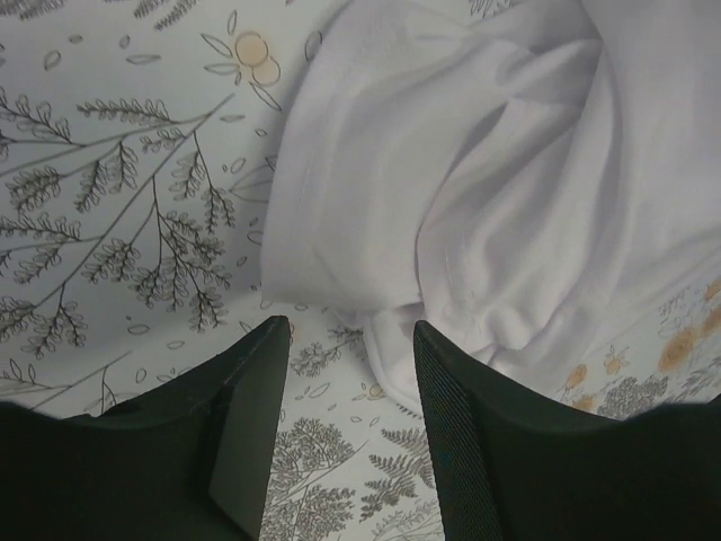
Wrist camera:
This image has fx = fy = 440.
Q: Estimate the camera's range to the surface at (638, 283). (Unit: centimeters) Number only.
A: 24.8
Q: What is the distance between the camera and the surface at (687, 383), in centimeters? Number only.
A: 38.4
Q: Which is nearer to the camera, would you say: the surface at (96, 21) or the surface at (251, 129)?
A: surface at (96, 21)
Q: Let me know the depth of the surface at (33, 309). (Unit: centimeters) Number only.
A: 14.7
Q: Compute the depth of the surface at (213, 466) in camera coordinates. (Unit: centimeters) Number only.
A: 7.2
Q: Estimate the distance that separates the surface at (33, 309) and the surface at (687, 383). (Unit: centimeters) Number only.
A: 47.5
Q: From where this photo was taken, how far away is the surface at (691, 415), in centimeters? Number only.
A: 3.3
